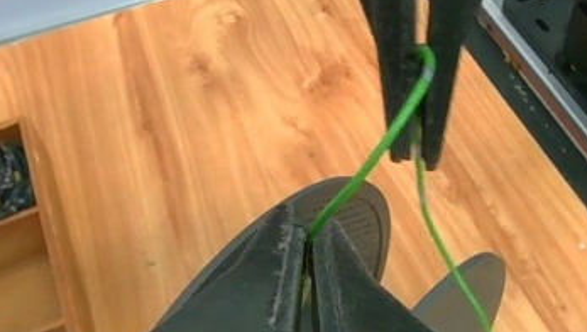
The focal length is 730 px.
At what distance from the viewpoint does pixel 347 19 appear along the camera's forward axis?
61.9cm

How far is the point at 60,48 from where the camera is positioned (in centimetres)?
63.2

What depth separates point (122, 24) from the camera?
64.4 centimetres

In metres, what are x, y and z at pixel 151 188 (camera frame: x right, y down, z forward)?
(-0.101, 0.016, 0.526)

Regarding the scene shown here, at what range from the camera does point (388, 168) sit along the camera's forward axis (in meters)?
0.52

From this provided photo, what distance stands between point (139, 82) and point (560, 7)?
0.35 meters

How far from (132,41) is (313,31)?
0.511ft

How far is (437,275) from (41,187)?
25.9 cm

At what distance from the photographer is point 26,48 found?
2.087ft

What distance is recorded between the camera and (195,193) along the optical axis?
1.702ft

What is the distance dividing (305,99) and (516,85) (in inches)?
6.57

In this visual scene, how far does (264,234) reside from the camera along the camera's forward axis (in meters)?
0.13

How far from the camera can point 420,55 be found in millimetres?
145

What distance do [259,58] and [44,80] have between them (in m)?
0.18

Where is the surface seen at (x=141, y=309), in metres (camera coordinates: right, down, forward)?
(-0.096, 0.090, 0.467)

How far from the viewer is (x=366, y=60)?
587 millimetres

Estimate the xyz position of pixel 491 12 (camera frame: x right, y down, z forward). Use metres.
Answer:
(0.166, -0.129, 0.606)
